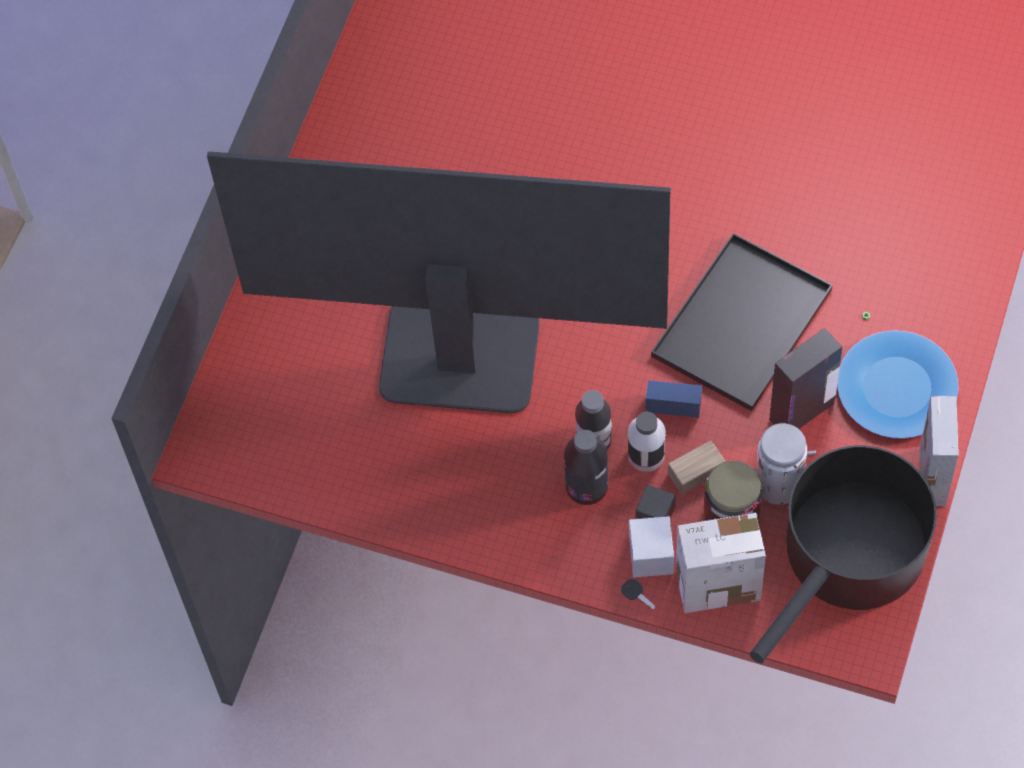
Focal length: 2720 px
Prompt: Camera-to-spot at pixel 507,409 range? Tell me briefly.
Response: The spot at pixel 507,409 sits about 12.8 feet away.

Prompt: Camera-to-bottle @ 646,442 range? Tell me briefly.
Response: 12.4 feet.

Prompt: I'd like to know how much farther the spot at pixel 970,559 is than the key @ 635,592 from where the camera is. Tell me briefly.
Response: Roughly 3.3 feet.

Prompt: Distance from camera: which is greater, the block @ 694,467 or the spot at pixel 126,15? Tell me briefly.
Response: I think the spot at pixel 126,15.

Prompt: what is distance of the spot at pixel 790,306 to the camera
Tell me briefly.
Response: Roughly 13.0 feet from the viewpoint.

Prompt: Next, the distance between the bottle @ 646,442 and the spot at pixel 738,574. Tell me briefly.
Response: It comes to 0.8 feet.

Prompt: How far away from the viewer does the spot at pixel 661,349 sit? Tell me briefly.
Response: I'd say 12.9 feet.

